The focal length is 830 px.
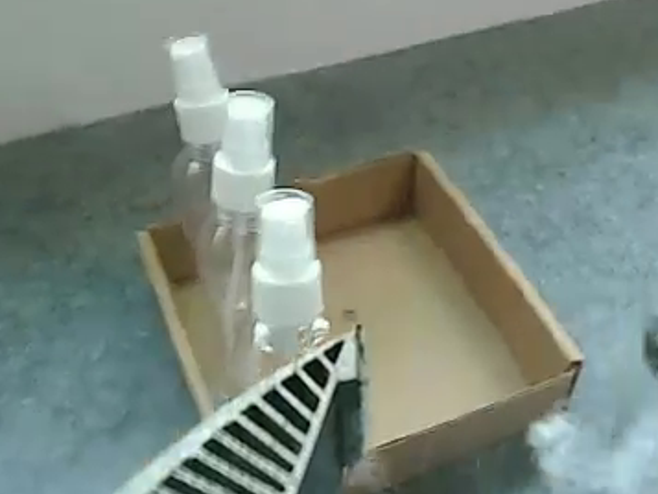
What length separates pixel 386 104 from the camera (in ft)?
1.802

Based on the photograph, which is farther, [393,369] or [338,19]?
[338,19]

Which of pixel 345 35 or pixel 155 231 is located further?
pixel 345 35

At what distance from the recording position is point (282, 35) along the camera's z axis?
0.543 m

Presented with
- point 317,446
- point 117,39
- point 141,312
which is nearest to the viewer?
point 317,446

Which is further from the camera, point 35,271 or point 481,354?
point 35,271

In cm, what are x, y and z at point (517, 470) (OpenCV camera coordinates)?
(8.0, 9.5, 35.1)

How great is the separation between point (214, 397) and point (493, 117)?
0.871 feet

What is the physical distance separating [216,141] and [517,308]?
6.05 inches

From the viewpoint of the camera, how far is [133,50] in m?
0.512

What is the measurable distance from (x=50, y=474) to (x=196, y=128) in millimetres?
159

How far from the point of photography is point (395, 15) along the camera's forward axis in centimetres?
56.5

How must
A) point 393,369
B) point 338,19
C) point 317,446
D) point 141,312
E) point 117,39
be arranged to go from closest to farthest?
point 317,446, point 393,369, point 141,312, point 117,39, point 338,19

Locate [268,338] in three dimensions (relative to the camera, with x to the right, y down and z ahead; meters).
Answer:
(-0.020, 0.030, 0.280)

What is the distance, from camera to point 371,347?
40.2 centimetres

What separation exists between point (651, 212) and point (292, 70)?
0.826ft

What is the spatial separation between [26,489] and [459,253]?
0.221 m

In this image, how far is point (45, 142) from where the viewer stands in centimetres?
53.2

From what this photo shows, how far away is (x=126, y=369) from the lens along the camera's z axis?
1.325ft

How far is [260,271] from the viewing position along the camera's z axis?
0.876 feet

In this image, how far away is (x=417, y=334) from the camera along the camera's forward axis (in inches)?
15.95

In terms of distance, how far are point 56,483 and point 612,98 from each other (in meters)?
0.404

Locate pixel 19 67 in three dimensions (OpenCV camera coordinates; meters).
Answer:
(-0.176, -0.103, 0.493)
